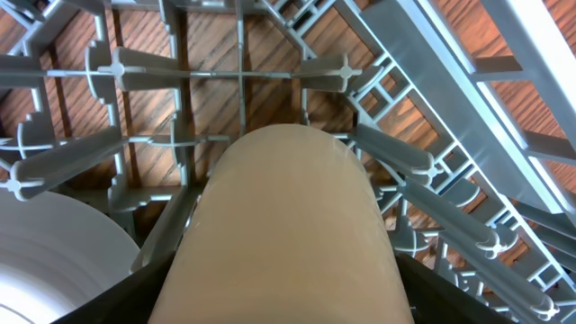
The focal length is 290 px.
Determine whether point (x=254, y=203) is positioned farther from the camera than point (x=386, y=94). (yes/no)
No
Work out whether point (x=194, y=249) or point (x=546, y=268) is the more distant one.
point (x=546, y=268)
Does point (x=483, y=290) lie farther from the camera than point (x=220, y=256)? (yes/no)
Yes
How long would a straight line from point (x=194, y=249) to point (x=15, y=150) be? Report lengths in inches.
6.6
